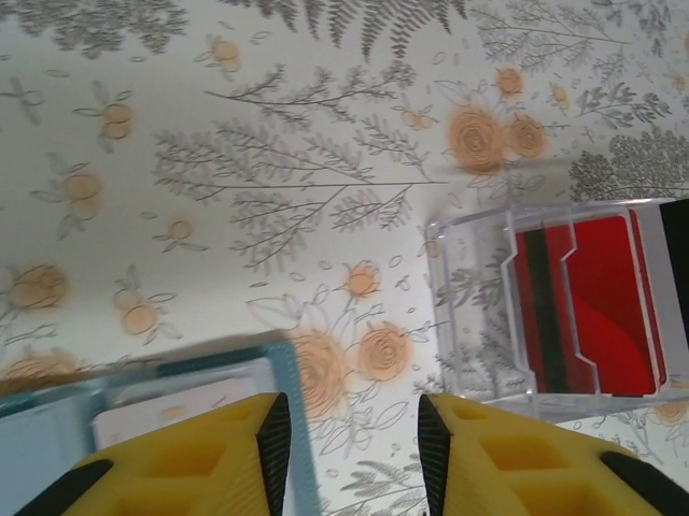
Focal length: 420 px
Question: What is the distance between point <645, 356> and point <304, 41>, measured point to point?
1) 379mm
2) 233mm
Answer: 2

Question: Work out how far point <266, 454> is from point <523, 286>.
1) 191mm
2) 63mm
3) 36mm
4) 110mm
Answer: 1

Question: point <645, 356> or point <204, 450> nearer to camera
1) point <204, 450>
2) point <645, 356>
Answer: 1

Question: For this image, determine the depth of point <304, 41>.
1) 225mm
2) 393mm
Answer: 1

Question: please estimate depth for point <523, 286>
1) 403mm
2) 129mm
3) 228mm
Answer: 3

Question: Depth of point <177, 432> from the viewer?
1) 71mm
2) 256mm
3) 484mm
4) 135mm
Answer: 1

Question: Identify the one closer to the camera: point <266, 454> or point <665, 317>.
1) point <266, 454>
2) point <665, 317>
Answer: 1

